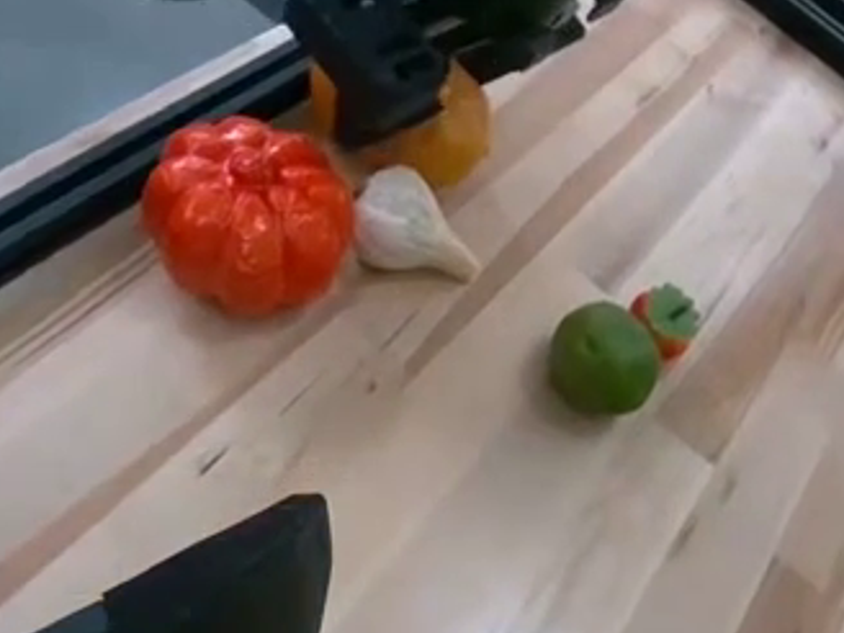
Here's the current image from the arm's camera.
Q: From where the fingers are now, what move reaches the tomato at (x=248, y=201)? Give all three directions. Reply in plain English.
A: Travel 11.5 cm to the left, 1.6 cm up and 22.0 cm forward.
Q: How far ahead of the fingertips is the fruit at (x=603, y=348), measured along the gripper's pointing direction? Reply in plain English.
A: 24.7 cm along the approach axis.
Q: The fruit at (x=603, y=348) sideways from the fingers: how far? Reply in plain English.
A: Around 2.2 cm to the right.
